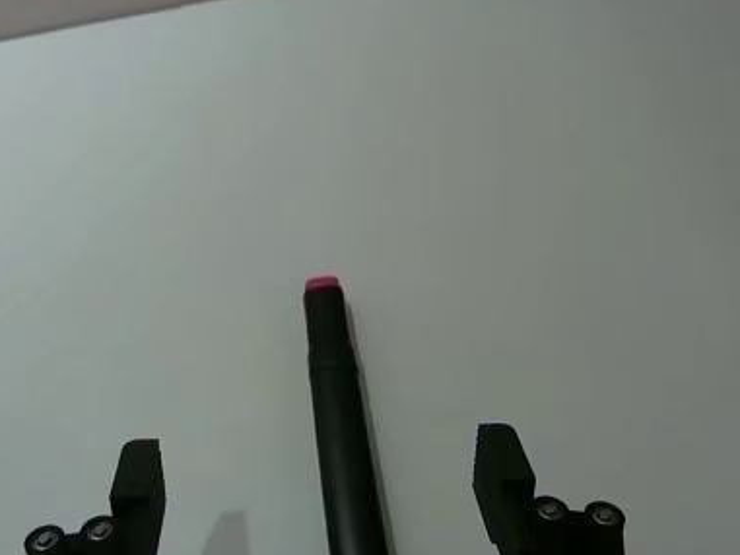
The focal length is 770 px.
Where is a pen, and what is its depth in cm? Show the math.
Pixel: (333, 348)
Edges: (318, 449), (374, 442)
Span in the image = √((374 − 318)² + (449 − 442)²) = 56 px
True span ≈ 1.6 cm
Depth = focal length × true span ÷ span in the image = 770 × 1.6 ÷ 56 = 22.0 cm
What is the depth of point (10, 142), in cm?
35.2
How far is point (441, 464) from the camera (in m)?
0.230
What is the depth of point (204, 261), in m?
0.292
